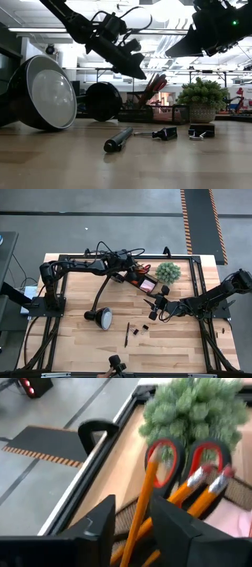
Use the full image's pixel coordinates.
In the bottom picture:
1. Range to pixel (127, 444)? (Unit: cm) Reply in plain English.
Pixel (127, 444) sits 37.0 centimeters from the camera.
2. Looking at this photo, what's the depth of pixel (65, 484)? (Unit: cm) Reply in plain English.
Along the camera's viewing axis, pixel (65, 484) is 148.3 centimeters out.
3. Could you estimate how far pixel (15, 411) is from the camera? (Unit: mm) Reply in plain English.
The distance between the lens and pixel (15, 411) is 2634 millimeters.
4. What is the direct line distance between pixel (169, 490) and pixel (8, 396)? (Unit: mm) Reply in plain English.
Pixel (169, 490) and pixel (8, 396) are 3985 millimeters apart.
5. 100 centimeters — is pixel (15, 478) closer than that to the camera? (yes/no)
No
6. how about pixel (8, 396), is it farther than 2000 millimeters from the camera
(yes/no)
Yes
